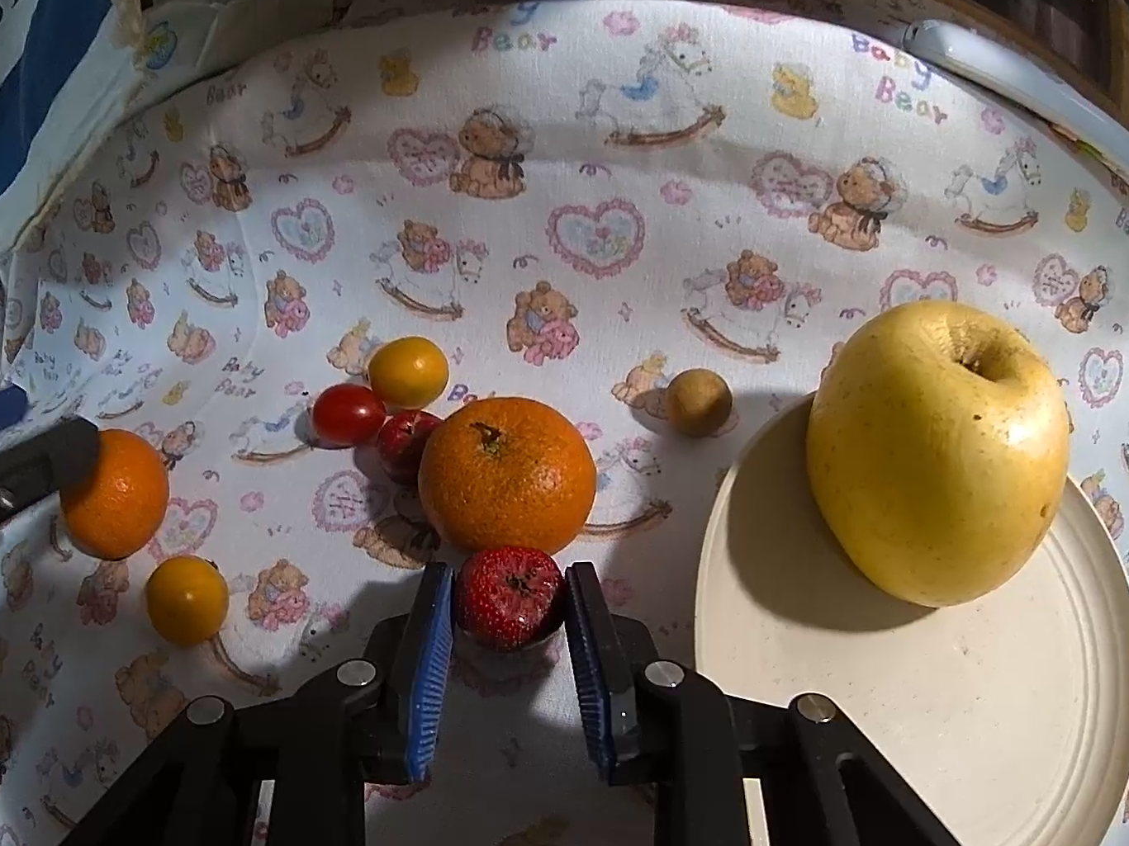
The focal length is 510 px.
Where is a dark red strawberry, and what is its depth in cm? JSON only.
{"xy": [506, 602], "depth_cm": 10.6}
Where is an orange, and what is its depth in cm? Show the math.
Location: (506, 472)
Endpoints: (419, 471), (595, 477)
Size in pixels = √((595 − 419)² + (477 − 471)²) = 176 px
Real size ≈ 4.8 cm
Distance = focal length × real size / size in pixels = 510 × 4.8 / 176 = 13.9 cm
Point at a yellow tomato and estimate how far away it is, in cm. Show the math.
Location: (410, 371)
Endpoints: (379, 397), (438, 347)
Size in pixels = √((438 − 379)² + (397 − 347)²) = 77 px
Real size ≈ 2.9 cm
Distance = focal length × real size / size in pixels = 510 × 2.9 / 77 = 19.2 cm
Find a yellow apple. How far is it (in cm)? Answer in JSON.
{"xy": [937, 431], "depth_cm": 8.0}
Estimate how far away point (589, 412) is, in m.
0.189
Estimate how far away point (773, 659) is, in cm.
11.2
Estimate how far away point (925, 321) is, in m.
0.098
